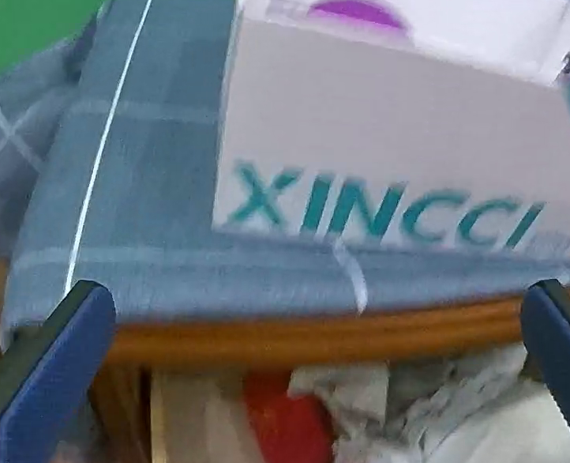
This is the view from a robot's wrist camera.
Range to pixel (568, 108) in millimeters?
183
please estimate depth for pixel (95, 299)
[millimeters]
105
Along the camera's depth axis, how much farther is pixel (74, 24) than pixel (538, 84) in millimeters?
345
nearer the camera? pixel (213, 21) or pixel (54, 183)
pixel (54, 183)
Let me know the depth of pixel (170, 431). [millimeters]
372
